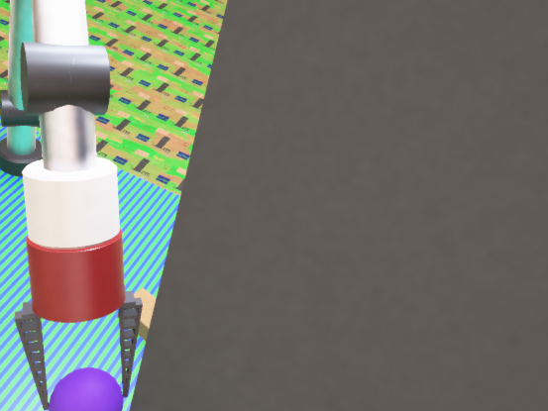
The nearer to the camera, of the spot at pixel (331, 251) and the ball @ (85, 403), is the spot at pixel (331, 251).
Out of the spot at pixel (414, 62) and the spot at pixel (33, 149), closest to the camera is the spot at pixel (414, 62).
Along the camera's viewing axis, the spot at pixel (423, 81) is 22.7 centimeters out.
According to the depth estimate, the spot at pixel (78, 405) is 55.9 centimeters from the camera.
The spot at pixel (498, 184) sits 21.0 centimeters from the camera.
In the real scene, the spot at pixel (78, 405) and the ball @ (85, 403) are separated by 0.6 centimeters, point to point.
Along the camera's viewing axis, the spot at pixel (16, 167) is 99.7 centimeters out.
